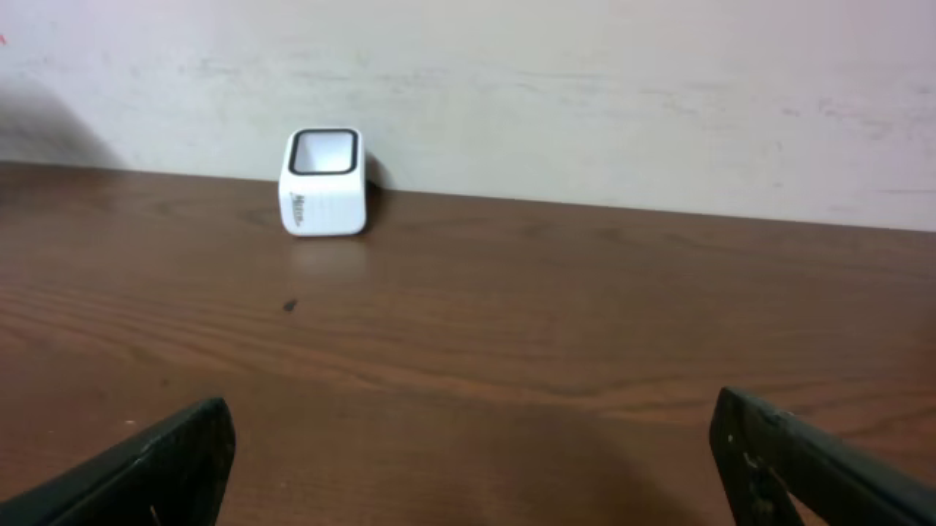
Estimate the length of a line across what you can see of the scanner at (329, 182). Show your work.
True span ≈ 8.8 cm
Edge pixels: (278, 182), (367, 182)
Span in pixels = 367 − 278 = 89 px
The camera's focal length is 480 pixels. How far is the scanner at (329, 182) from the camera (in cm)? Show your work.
Distance = focal length × true span / span in pixels = 480 × 8.8 / 89 = 47.5 cm
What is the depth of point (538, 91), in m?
0.54
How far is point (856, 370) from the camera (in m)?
0.35
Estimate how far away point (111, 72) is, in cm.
59.5
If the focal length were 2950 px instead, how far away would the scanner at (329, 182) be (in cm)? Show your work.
Distance = focal length × true span / span in pixels = 2950 × 8.8 / 89 = 291.7 cm
